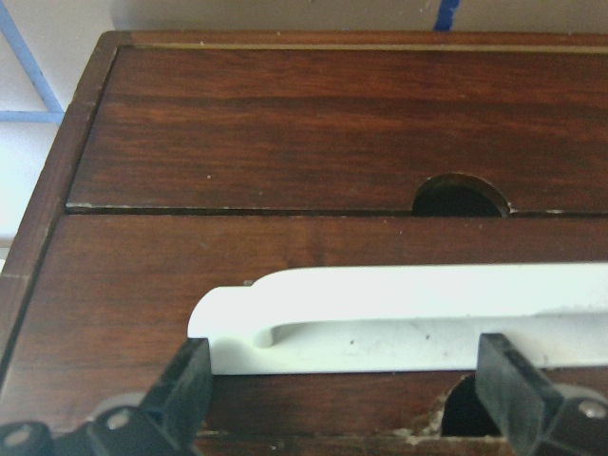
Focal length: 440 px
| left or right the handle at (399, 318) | right |
